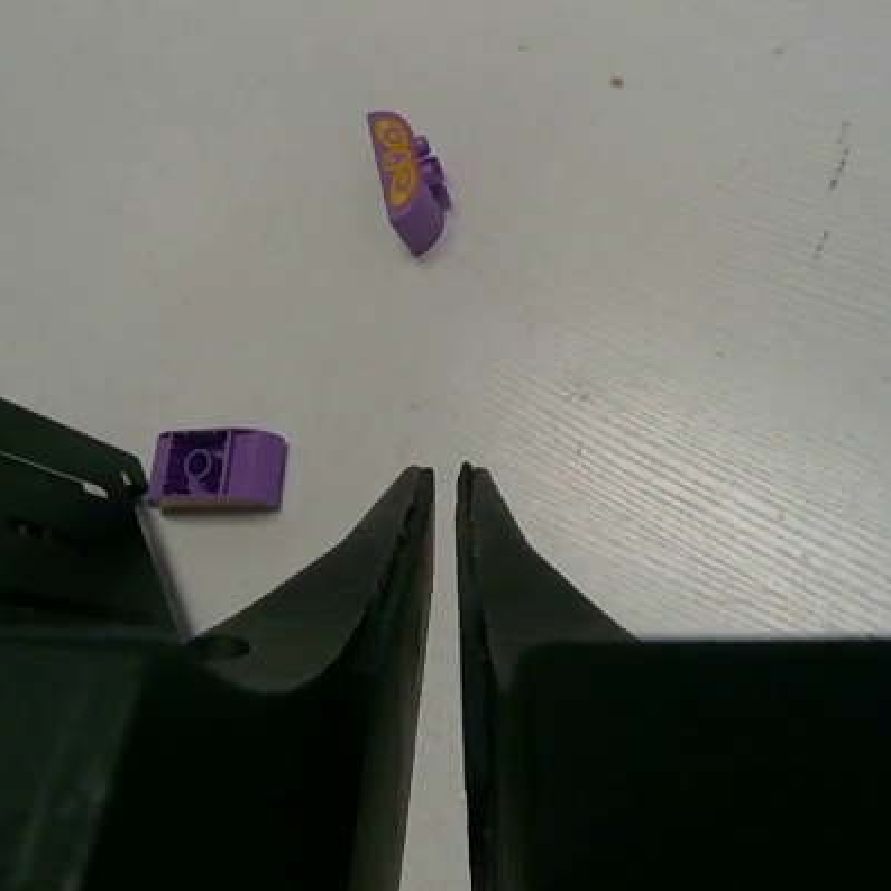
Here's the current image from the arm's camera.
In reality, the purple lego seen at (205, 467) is 3 cm wide.
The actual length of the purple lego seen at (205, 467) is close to 6 cm.
